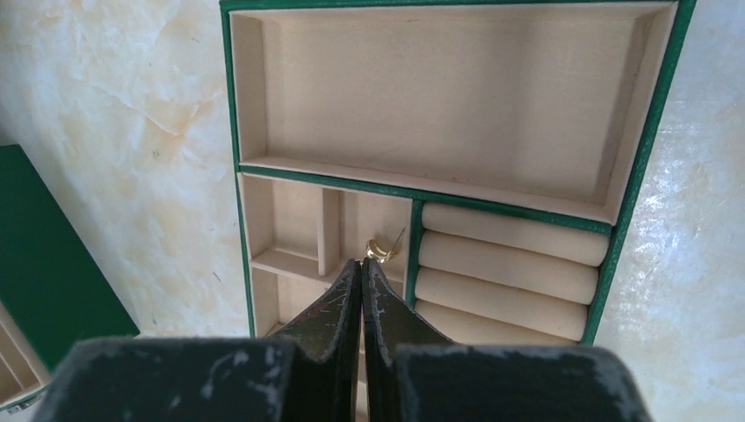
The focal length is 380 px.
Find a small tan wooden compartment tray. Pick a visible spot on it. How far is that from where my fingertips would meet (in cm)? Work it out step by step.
Where the fingertips would meet: at (362, 266), depth ≈ 14.9 cm
Small tan wooden compartment tray: at (474, 101), depth ≈ 14.3 cm
Forward = object depth − fingertip depth = 14.3 − 14.9 = -0.6 cm
Right of the fingertips ≈ 4.3 cm
Down from the fingertips ≈ -6.3 cm
Straight-line distance = √(forward² + right² + down²) = √((-0.6)² + 4.3² + (-6.3)²) = 7.7 cm
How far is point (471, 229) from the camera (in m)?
0.139
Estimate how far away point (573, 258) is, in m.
0.128
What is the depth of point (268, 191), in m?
0.191
